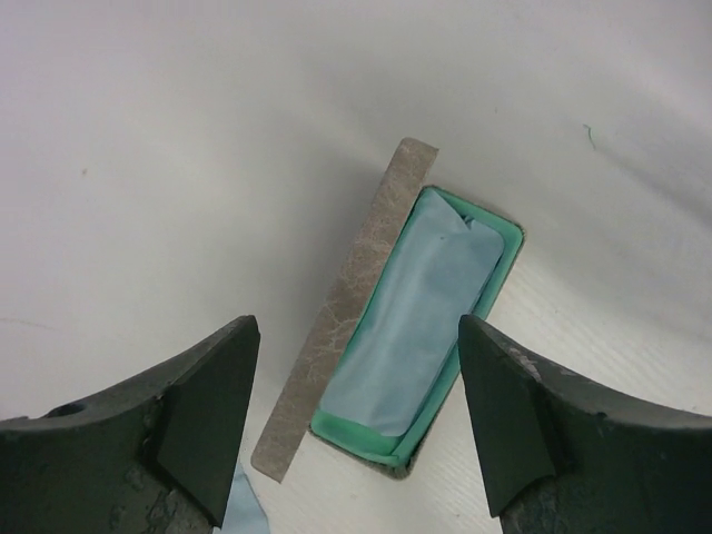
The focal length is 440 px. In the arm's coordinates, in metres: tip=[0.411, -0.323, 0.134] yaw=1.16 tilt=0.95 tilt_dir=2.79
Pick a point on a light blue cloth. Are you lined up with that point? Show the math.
Light blue cloth: at (443, 258)
Going straight down, the gripper lands at: (363, 317)
Error right in the image ≈ 0.041 m
Error up in the image ≈ 0.031 m
Image right, in the arm's axes = (cos(yaw), sin(yaw)) = (cos(1.16), sin(1.16)) = (0.399, 0.917)
Image up, in the arm's axes = (-sin(yaw), cos(yaw)) = (-0.917, 0.399)
Move = error right · image right + error up · image up = 0.041 · (0.399, 0.917) + 0.031 · (-0.917, 0.399) = (-0.012, 0.050) m
Goal = tip + move = (0.411, -0.323) + (-0.012, 0.050) = (0.399, -0.273) m
Distance to move = √((-0.012)² + 0.050²) = 0.051 m
Lined up (within 0.02 m)? 0.051 ≥ 0.02, so no
